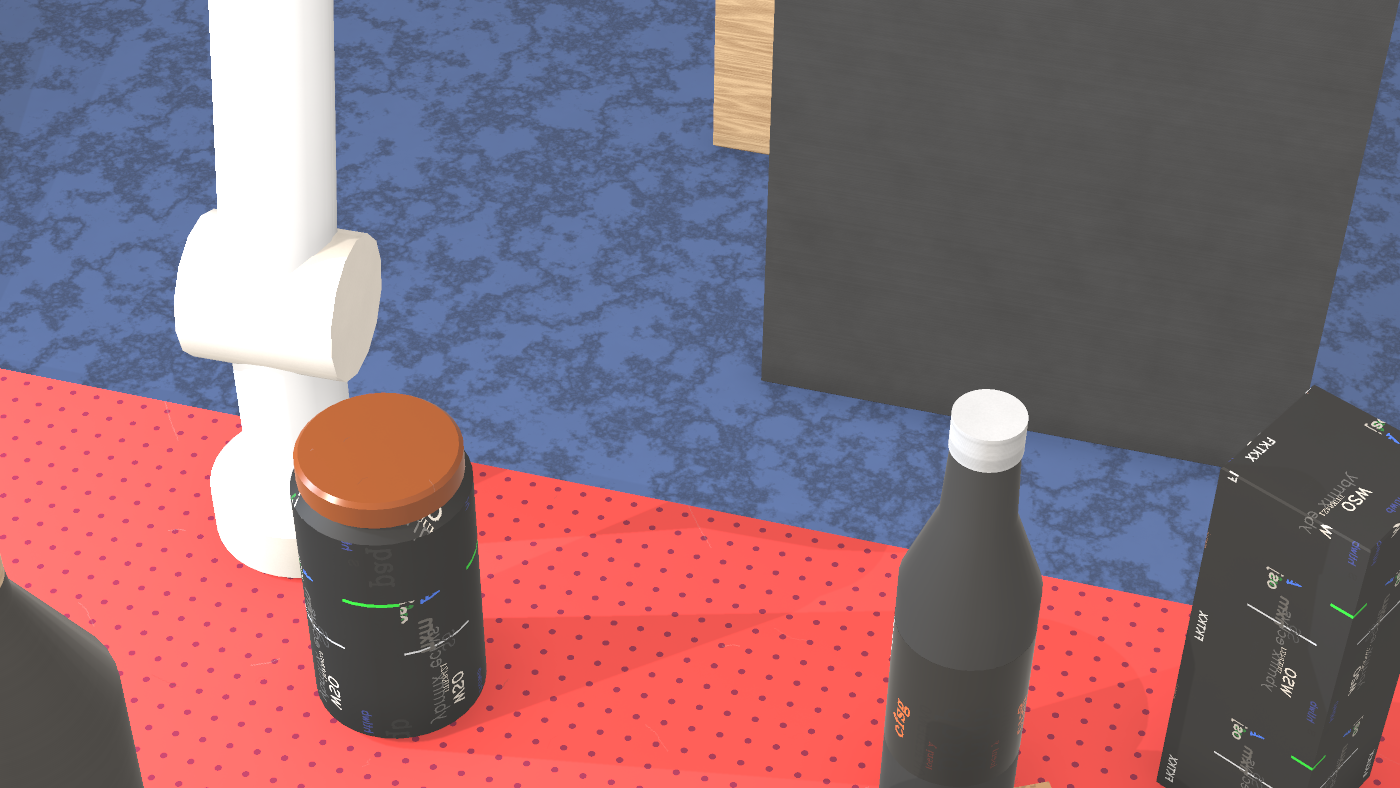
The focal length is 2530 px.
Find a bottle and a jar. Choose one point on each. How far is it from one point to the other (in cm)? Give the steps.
Bottle: at (966, 614), depth ~ 102.6 cm
Jar: at (389, 564), depth ~ 108.0 cm
Difference across the image ~ 24.1 cm
Depth difference = 108.0 - 102.6 = 5.4 cm
Total distance = sqrt(difference across the image**2 + depth difference**2) = sqrt(24.1**2 + 5.4**2) = 24.7 cm
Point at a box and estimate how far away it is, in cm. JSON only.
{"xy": [1294, 609], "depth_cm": 102.8}
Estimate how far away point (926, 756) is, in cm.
108.7
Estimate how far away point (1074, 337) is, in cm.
250.5
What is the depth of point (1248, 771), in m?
1.099
